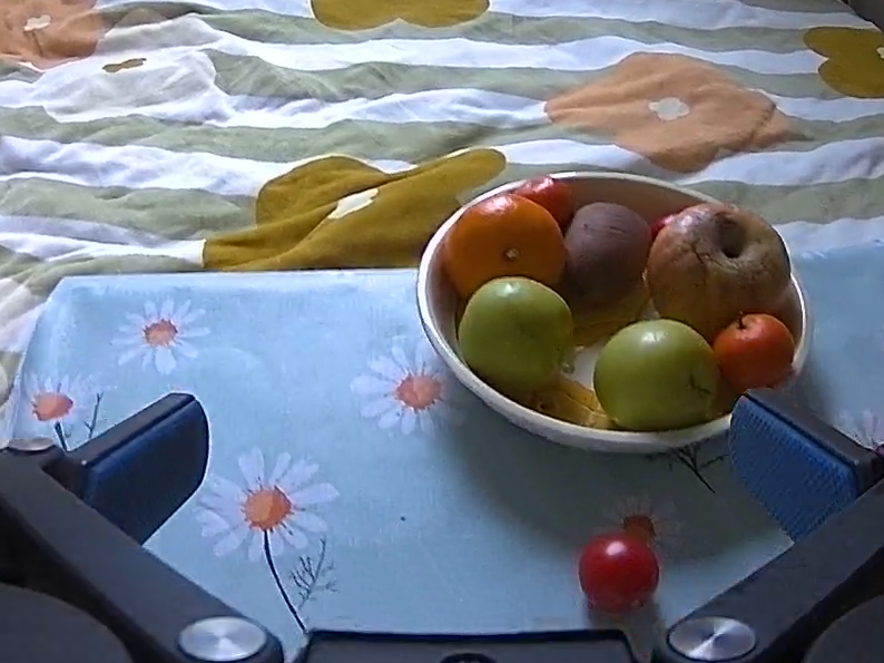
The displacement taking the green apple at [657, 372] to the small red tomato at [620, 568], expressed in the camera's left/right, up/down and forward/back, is 2.2 centimeters to the left, 7.0 centimeters down and 4.8 centimeters back.
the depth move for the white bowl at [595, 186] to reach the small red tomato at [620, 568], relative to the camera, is closer
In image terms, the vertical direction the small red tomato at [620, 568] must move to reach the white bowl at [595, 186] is up.
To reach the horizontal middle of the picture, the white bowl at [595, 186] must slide left.
